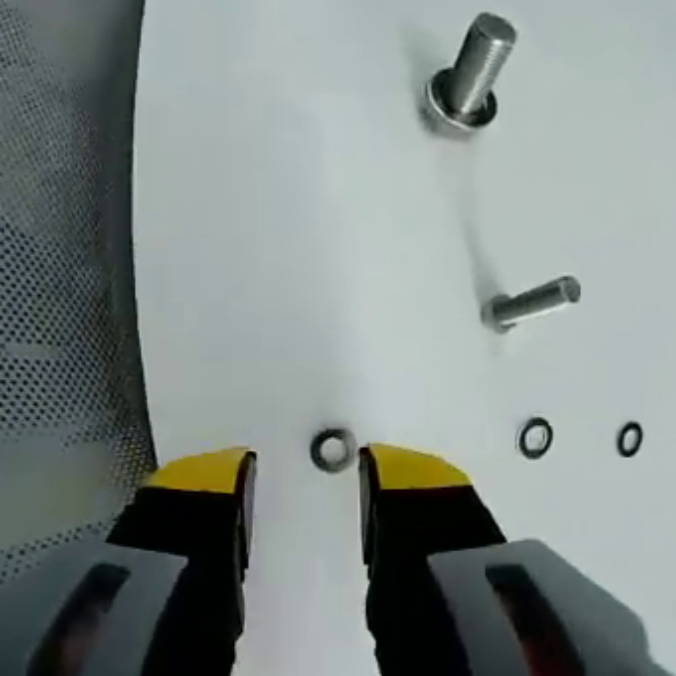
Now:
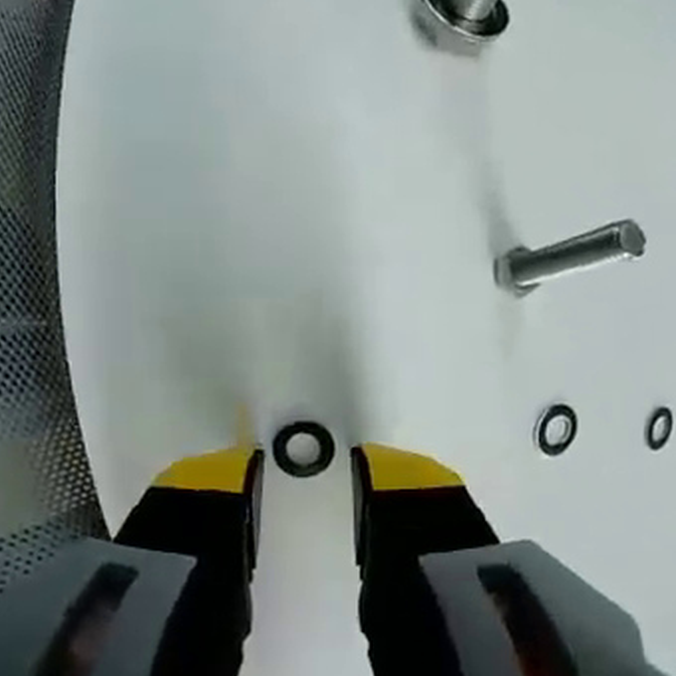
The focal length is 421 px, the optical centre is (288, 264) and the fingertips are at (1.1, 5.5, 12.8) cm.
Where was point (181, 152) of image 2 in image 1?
[223, 215]
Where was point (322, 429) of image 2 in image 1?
[345, 433]
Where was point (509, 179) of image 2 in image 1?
[492, 241]
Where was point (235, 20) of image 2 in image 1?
[268, 106]
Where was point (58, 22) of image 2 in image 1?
[114, 80]
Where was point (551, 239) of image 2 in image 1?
[524, 288]
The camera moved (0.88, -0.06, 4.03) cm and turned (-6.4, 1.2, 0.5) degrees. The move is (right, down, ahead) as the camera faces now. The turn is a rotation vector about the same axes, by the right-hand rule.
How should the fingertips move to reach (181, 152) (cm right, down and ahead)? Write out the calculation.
In image 1: (223, 215)
Lens distortion: too large to triangulate
Estimated depth ≈ 14.2 cm
Right of the camera ≈ -3.8 cm
Down from the camera ≈ -4.0 cm
Offset = (right, down, depth) - fingertips = (-3.8, -4.0, 14.2) - (1.1, 5.5, 12.8) = (-4.9, -9.5, 1.4) cm
Would closing now pinch that exact spot? no
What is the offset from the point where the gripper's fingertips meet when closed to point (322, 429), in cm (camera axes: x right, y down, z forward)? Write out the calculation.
In image 1: (345, 433)
Lens distortion: too large to triangulate
Estimated depth ≈ 12.7 cm
Right of the camera ≈ 1.1 cm
Down from the camera ≈ 5.3 cm
Offset = (right, down, depth) - fingertips = (1.1, 5.3, 12.7) - (1.1, 5.5, 12.8) = (0.0, -0.2, -0.1) cm
Would closing now pinch that exact spot? yes
